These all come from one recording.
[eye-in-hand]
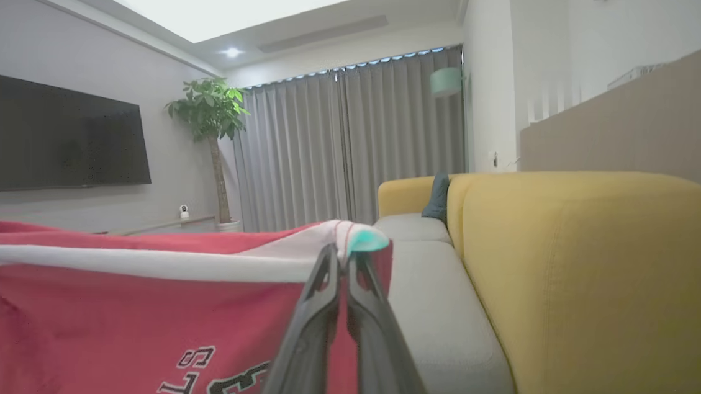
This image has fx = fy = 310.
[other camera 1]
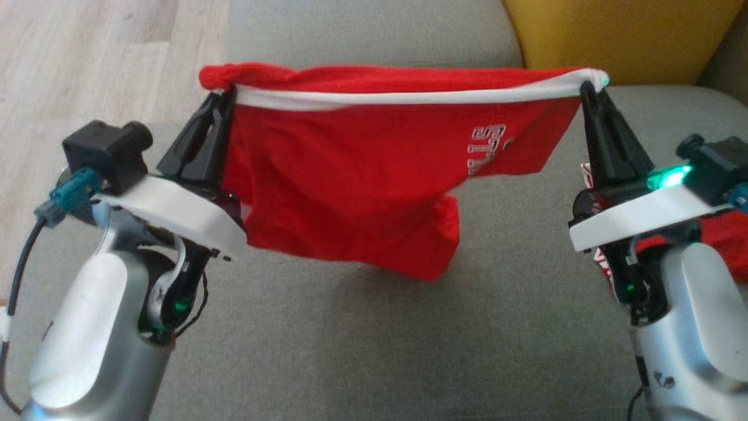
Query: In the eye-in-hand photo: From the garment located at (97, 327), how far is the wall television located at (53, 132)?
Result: 2.75 m.
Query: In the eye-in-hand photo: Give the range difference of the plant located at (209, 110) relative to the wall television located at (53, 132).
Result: 1.25 m.
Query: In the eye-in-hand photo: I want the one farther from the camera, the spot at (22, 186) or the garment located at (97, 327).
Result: The spot at (22, 186).
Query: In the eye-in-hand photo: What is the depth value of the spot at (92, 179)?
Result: 2.24 m.
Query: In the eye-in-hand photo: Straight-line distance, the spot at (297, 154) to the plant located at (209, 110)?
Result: 1.17 m.
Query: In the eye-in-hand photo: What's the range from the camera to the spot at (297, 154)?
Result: 4.04 m.
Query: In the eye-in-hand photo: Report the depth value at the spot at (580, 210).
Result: 0.48 m.
